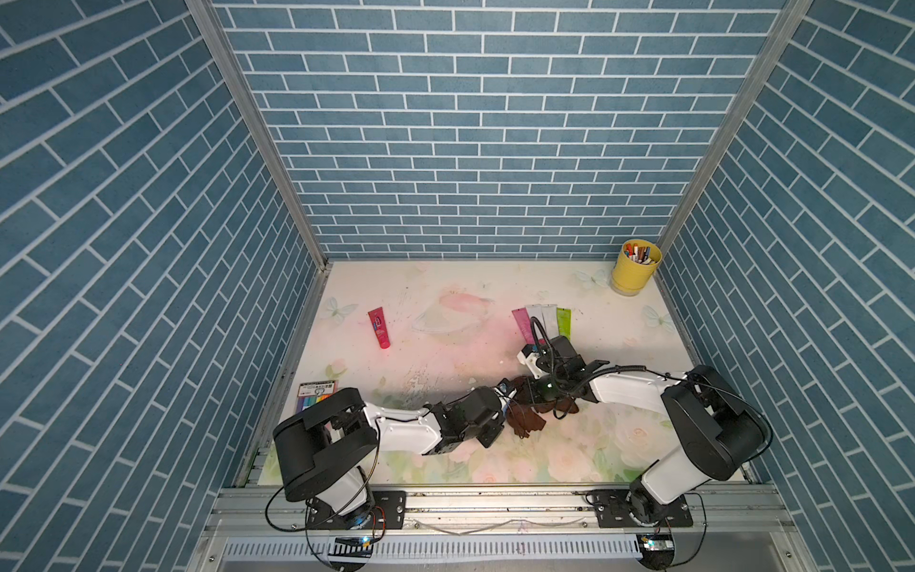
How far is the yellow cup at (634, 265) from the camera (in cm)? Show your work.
True span ≈ 11.4 cm
Opposite edges: (616, 258), (653, 272)
Span in the image = √((653 - 616)² + (272 - 258)²) = 40 px
Focal length ≈ 350 px
Depth = focal length · true span / span in the image = 350 · 11.4 / 40 = 99.8 cm
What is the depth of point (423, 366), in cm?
97.4
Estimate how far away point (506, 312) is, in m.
1.095
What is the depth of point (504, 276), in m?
1.199
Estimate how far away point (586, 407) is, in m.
0.905
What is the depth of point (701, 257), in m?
1.029
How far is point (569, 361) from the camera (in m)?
0.748
